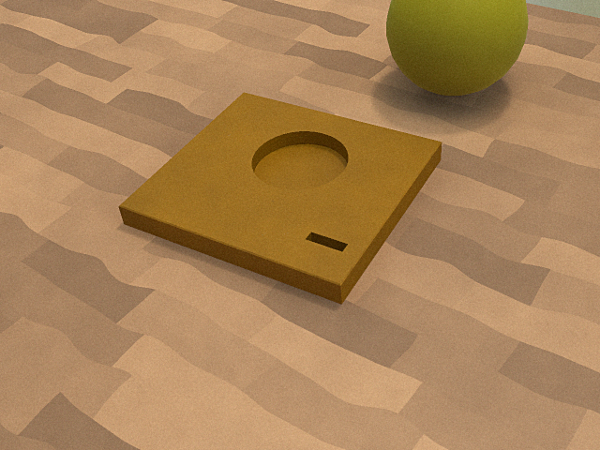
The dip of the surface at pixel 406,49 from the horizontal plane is 90°.
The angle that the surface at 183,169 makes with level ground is 0°.
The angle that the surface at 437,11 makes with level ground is 52°.
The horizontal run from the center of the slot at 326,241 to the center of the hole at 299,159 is 0.055 m.
